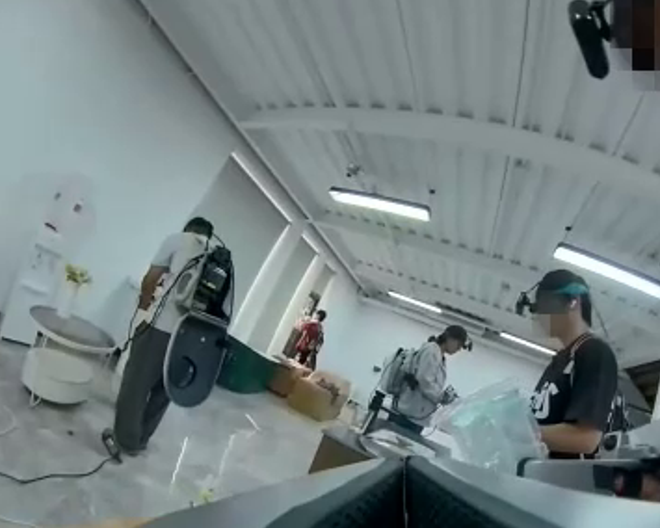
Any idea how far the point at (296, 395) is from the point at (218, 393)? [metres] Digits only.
1.25
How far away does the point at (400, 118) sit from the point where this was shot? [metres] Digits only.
2.14
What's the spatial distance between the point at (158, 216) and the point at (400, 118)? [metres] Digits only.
2.45
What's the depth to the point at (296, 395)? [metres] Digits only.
3.99
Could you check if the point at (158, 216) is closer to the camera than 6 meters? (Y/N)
Y.
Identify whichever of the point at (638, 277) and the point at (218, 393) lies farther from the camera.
point at (218, 393)
